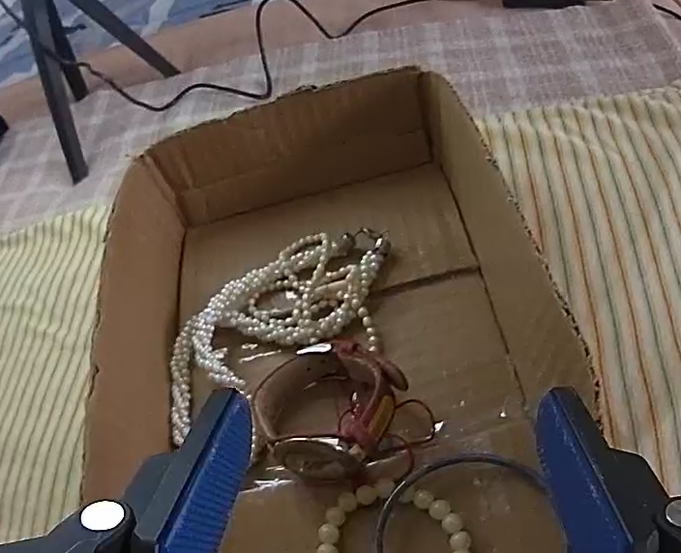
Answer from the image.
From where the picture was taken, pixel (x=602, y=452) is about 9.0 cm away.
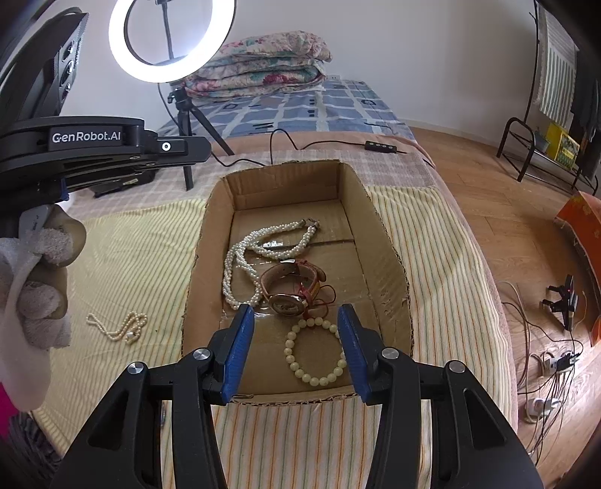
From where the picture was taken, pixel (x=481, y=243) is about 66.5 cm away.
